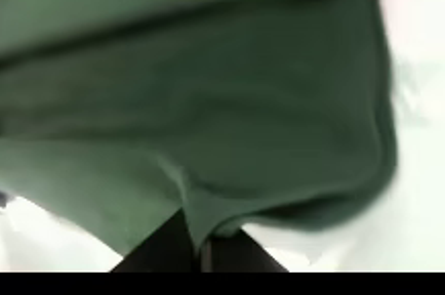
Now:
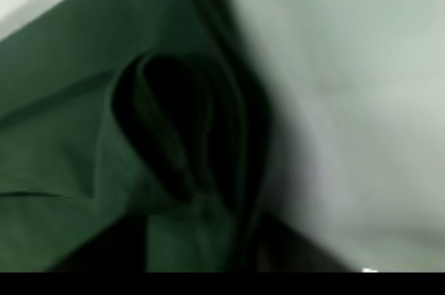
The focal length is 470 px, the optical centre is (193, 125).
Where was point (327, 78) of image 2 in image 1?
out of view
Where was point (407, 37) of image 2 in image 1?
out of view
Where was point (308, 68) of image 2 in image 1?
out of view
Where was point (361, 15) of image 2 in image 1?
out of view
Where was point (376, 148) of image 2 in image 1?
out of view
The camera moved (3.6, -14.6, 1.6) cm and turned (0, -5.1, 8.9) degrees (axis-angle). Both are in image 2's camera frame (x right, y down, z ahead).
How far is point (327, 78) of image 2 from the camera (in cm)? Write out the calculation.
Match in image 1: out of view, so can't triangulate
Estimated depth ≈ 14.4 cm
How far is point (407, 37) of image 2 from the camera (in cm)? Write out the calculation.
Match in image 1: out of view, so can't triangulate
Estimated depth ≈ 12.4 cm
